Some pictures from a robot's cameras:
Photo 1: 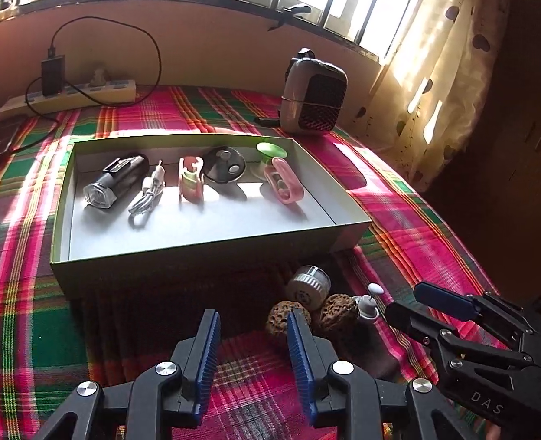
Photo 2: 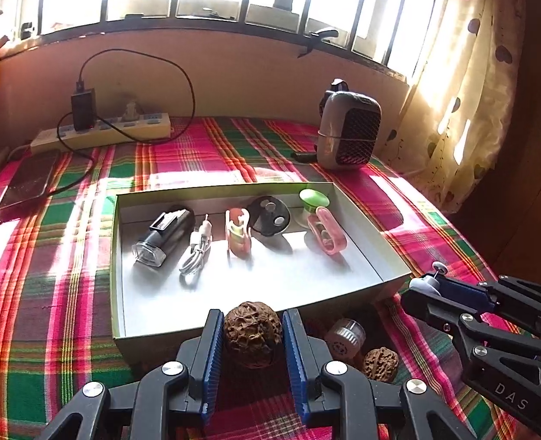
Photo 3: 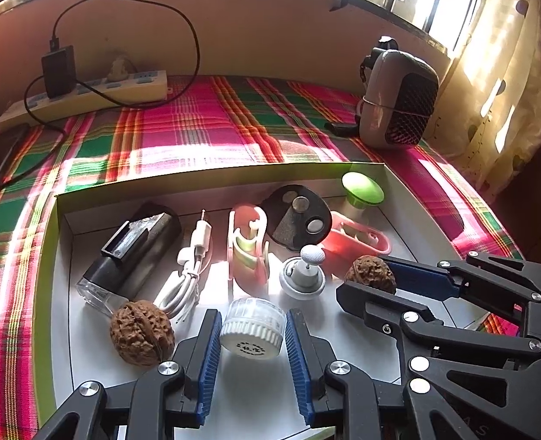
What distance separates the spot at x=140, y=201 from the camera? about 14.5 centimeters
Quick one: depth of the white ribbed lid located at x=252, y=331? about 9.9 centimeters
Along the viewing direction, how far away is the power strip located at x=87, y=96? about 25.4 centimeters
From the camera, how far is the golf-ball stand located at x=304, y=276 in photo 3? about 13.4 centimeters
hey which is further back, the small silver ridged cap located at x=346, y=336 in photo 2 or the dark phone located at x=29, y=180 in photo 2 the dark phone
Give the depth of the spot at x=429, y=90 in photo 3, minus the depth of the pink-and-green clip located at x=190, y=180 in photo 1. 4.5 centimeters
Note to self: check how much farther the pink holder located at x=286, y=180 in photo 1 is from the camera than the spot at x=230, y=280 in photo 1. about 7.8 centimeters
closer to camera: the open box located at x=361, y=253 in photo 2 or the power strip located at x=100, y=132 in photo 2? the open box
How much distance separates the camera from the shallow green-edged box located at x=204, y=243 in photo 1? about 14.8 centimeters
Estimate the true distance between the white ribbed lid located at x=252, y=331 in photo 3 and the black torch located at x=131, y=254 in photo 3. about 7.0 centimeters
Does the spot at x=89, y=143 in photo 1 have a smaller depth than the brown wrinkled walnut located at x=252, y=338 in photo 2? no
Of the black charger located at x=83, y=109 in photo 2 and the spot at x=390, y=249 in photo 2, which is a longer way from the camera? the black charger located at x=83, y=109 in photo 2
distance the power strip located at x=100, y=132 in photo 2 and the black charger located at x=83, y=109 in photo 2 about 5.8 centimeters
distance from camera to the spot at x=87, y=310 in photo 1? about 12.7 centimeters
